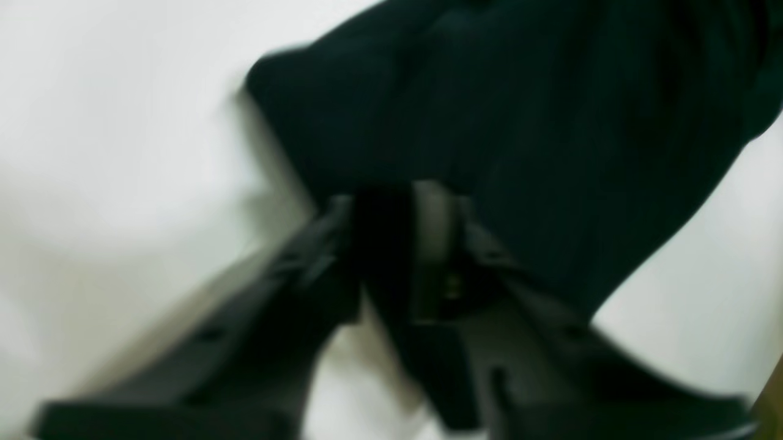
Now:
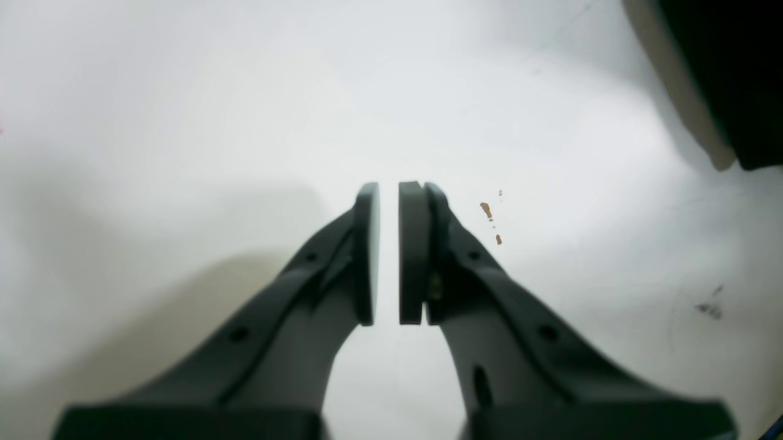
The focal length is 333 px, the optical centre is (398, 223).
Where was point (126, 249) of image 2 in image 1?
out of view
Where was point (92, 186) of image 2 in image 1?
out of view
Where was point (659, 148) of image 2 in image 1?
[376, 390]
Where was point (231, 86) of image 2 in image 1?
out of view
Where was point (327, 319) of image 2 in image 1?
on the gripper
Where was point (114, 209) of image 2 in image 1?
out of view
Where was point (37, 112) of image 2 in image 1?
out of view
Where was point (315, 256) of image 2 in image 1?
on the gripper
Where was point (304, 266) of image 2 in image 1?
on the gripper
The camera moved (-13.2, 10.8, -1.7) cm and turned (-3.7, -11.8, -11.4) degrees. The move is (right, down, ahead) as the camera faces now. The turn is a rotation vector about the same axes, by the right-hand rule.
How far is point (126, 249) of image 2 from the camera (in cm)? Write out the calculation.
In image 1: out of view, so can't triangulate
Depth by eye ≈ 17.7 cm
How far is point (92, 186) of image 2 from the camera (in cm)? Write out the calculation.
In image 1: out of view, so can't triangulate
Depth by eye ≈ 17.7 cm
